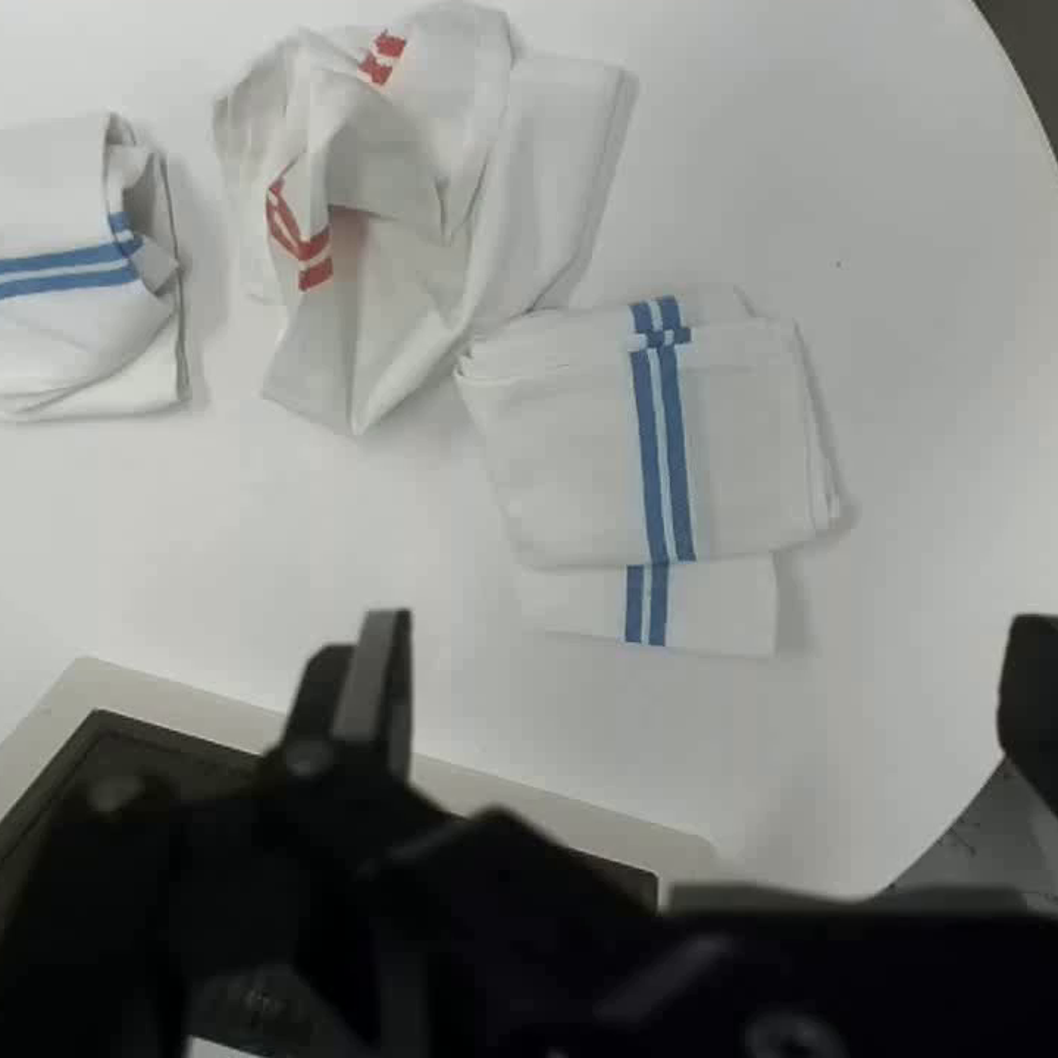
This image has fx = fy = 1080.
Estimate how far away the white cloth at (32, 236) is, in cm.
61.4
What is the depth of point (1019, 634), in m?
0.159
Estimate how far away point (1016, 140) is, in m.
0.519
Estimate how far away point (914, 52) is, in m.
0.509
